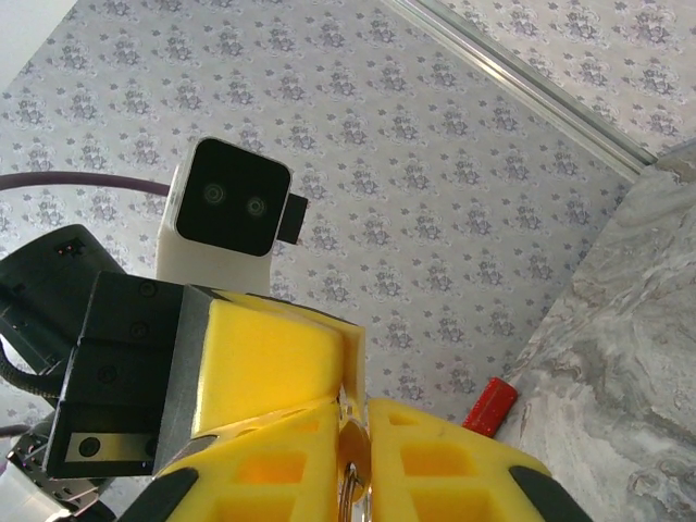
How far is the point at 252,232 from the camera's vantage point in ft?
0.588

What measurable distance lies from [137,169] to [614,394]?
73.4 centimetres

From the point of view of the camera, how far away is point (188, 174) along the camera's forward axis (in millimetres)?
162

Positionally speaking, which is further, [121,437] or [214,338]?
[121,437]

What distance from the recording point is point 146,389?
0.479 ft

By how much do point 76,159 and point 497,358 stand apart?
0.771 m

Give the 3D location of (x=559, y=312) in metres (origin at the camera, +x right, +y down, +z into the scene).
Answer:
(0.312, 0.076, 0.628)

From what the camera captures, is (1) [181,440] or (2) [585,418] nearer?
(1) [181,440]

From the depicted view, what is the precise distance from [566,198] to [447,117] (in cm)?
24.6

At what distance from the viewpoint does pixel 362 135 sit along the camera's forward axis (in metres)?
0.719

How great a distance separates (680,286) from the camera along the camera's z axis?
440 mm

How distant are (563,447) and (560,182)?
1.506 ft

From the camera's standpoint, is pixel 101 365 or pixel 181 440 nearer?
pixel 181 440

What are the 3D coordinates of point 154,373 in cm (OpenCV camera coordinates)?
(-6.8, 3.9, 14.8)

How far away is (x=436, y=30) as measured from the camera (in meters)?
0.722

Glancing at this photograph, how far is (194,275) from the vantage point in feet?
0.576

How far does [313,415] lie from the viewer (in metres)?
0.083
